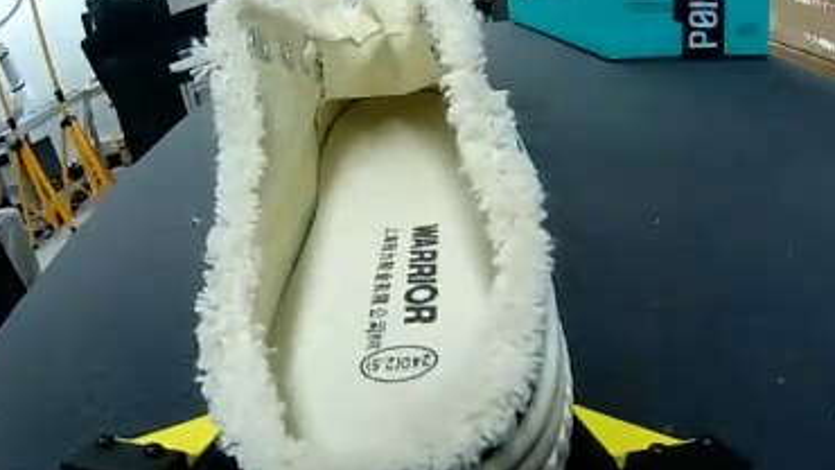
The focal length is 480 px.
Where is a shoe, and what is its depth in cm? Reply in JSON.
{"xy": [387, 367], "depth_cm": 8.8}
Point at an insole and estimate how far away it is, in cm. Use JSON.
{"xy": [387, 288], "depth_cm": 10.8}
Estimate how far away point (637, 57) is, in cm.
39.4
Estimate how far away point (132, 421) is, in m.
0.128
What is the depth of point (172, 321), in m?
0.171
